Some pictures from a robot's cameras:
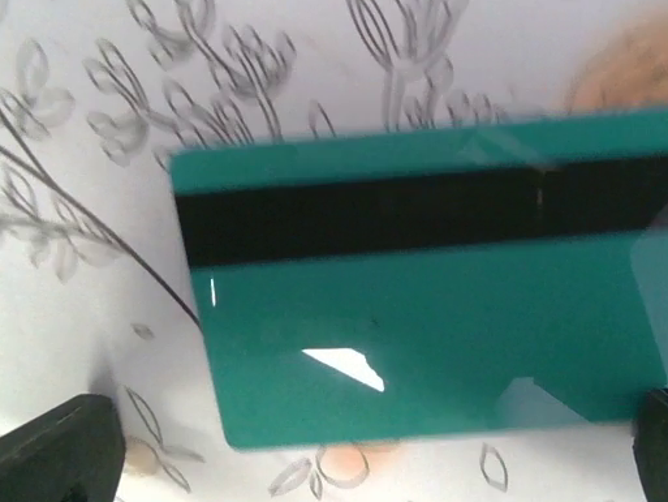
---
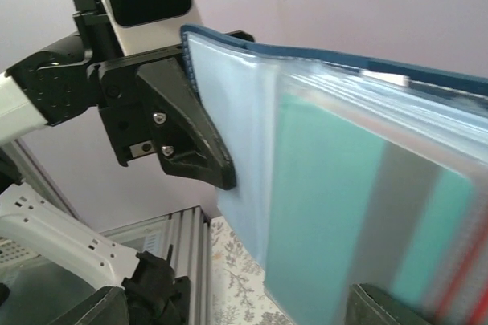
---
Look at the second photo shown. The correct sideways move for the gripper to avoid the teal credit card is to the left.
